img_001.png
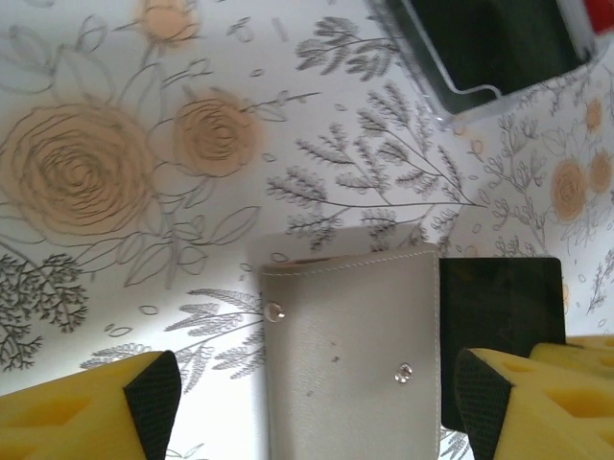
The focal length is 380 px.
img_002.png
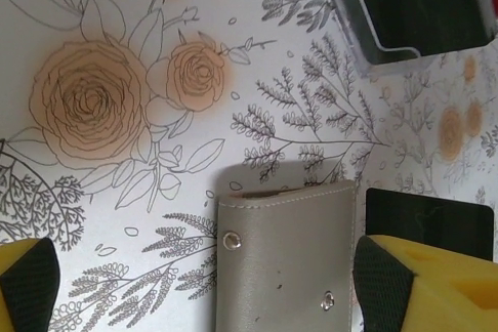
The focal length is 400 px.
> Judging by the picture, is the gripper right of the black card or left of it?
Left
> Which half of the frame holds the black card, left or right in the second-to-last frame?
Right
